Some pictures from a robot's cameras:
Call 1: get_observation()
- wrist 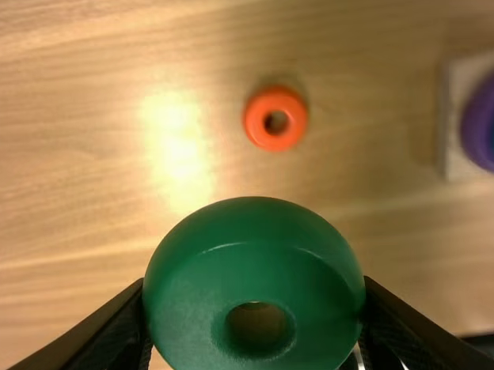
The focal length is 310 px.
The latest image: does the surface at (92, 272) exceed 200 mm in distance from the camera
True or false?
True
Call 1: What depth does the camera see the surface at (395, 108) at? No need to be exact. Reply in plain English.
Somewhere near 216 mm.
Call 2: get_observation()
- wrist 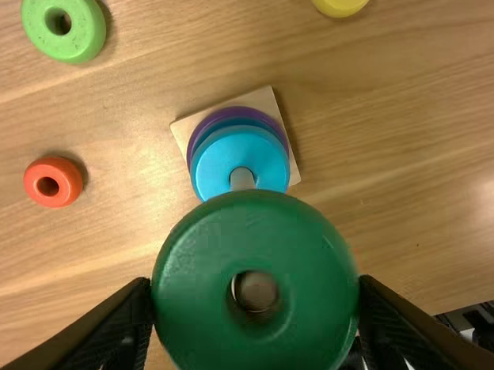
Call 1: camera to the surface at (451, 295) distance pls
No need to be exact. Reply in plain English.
Estimated at 305 mm.
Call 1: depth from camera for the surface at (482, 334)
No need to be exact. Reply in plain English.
It's roughly 333 mm from the lens.
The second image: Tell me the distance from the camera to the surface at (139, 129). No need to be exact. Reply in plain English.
258 mm.
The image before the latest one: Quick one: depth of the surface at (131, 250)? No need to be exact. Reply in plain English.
Somewhere near 266 mm.
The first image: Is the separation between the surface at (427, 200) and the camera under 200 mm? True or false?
False
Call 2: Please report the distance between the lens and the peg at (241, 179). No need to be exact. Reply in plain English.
About 179 mm.
